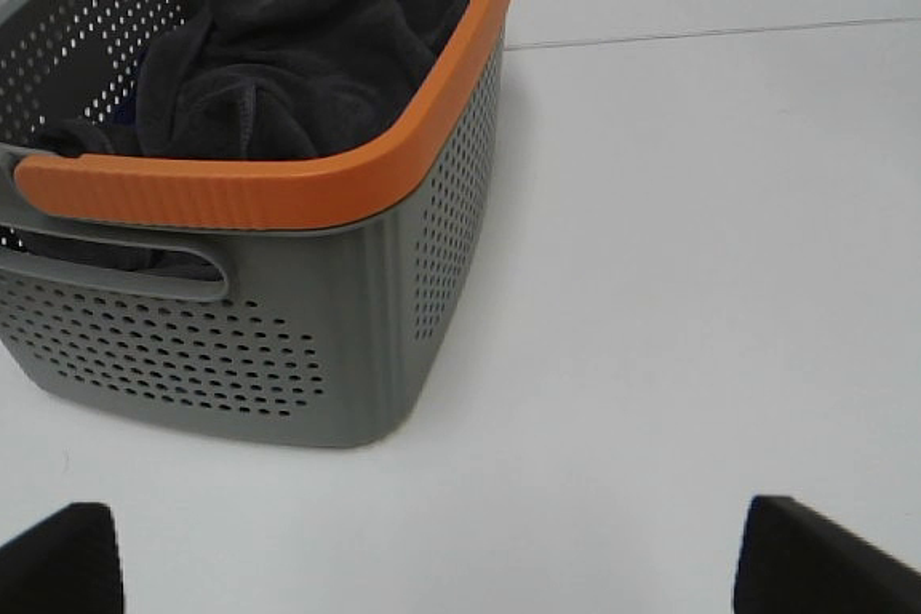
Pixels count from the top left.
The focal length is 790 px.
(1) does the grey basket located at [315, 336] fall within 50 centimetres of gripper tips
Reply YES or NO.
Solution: YES
